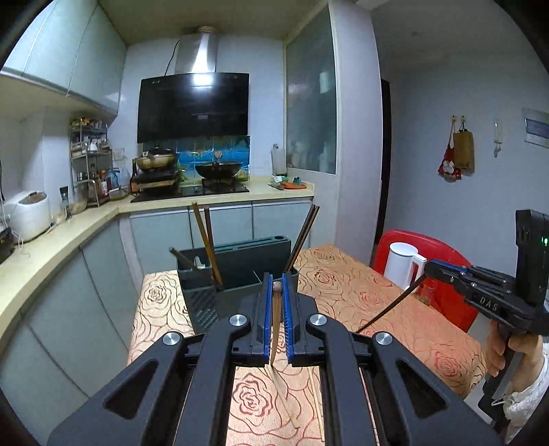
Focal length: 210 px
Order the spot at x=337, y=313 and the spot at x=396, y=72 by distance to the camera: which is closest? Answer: The spot at x=337, y=313
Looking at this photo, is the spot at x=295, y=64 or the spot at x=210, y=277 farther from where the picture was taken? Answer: The spot at x=295, y=64
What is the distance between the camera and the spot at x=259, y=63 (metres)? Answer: 1.39 metres
